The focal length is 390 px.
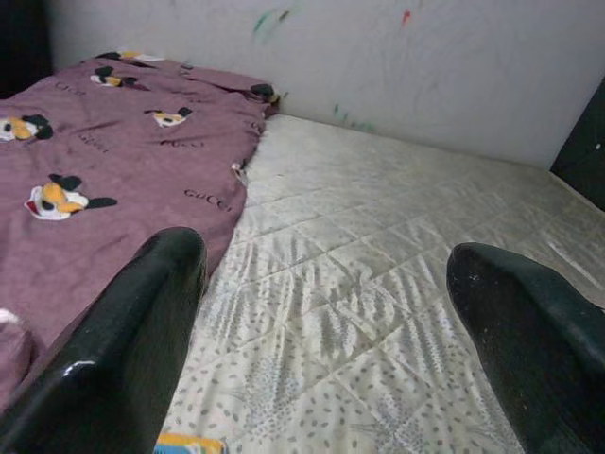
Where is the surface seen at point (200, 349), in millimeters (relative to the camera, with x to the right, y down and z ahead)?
(-129, 153, 467)

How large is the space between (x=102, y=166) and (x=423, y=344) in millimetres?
671

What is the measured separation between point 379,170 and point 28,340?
0.913 m

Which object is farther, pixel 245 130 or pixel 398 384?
pixel 245 130

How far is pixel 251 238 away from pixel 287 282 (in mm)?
122

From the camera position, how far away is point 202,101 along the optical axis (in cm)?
113.2

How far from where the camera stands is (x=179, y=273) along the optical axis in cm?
8.1

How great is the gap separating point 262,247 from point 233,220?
3.20 inches

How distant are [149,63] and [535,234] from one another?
123.2 cm

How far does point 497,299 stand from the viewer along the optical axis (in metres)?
0.079

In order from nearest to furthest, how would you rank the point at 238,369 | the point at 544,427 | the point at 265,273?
1. the point at 544,427
2. the point at 238,369
3. the point at 265,273

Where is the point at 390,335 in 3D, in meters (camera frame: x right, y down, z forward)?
(0.124, 0.160, 0.554)

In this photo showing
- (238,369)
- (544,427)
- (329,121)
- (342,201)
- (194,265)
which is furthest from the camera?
(329,121)

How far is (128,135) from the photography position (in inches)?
34.51

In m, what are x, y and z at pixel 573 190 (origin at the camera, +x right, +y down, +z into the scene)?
(0.911, -0.118, 1.286)

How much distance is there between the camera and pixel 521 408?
0.071 m

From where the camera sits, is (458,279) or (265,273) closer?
(458,279)

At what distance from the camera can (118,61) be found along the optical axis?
1204 millimetres

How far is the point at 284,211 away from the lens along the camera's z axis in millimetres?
784

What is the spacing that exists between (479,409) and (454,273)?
47.4cm

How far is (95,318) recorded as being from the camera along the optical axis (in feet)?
0.203

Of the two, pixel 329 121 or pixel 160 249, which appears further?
pixel 329 121

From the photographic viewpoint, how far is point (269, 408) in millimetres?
422
